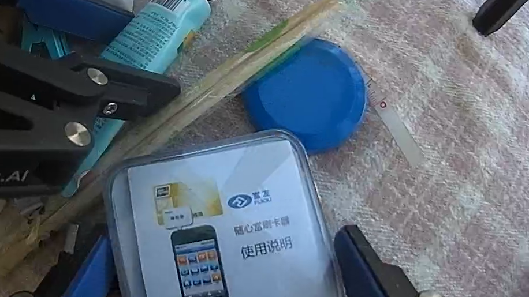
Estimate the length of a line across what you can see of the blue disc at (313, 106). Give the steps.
Real size ≈ 3.9 cm
Edges: (282, 63), (340, 143)
Size in the image = √((340 − 282)² + (143 − 63)²) = 99 px
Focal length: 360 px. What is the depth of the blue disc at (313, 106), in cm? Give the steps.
Distance = focal length × real size / size in the image = 360 × 3.9 / 99 = 14.2 cm
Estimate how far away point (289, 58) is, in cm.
13.9
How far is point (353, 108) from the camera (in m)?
0.133
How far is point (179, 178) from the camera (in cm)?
11.5
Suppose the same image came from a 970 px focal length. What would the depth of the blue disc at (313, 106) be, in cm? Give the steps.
Distance = focal length × real size / size in the image = 970 × 3.9 / 99 = 38.2 cm
